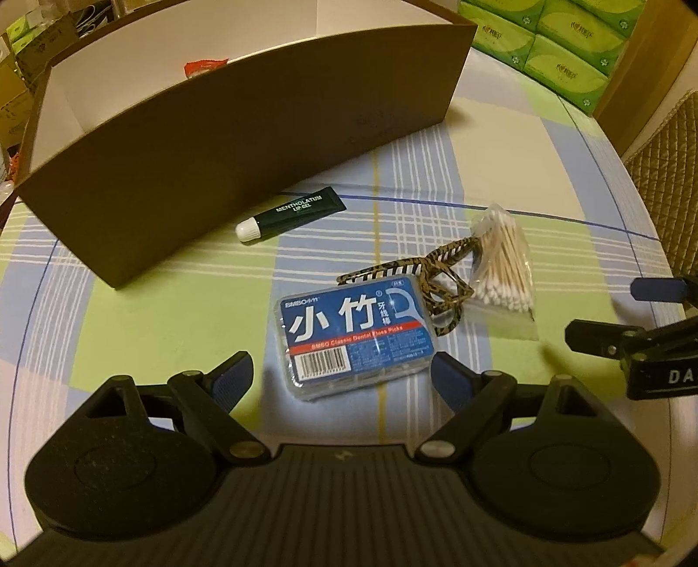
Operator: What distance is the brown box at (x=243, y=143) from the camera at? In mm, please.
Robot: approx. 179 mm
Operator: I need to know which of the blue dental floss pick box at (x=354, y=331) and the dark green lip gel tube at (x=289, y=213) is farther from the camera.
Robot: the dark green lip gel tube
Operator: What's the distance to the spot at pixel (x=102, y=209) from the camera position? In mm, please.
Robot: approx. 142 mm
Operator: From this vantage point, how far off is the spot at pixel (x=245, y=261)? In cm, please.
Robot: approx. 21.7 cm
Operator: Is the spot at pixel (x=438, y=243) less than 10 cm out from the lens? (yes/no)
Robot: no
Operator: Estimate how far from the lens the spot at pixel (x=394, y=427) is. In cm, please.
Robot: approx. 17.3 cm
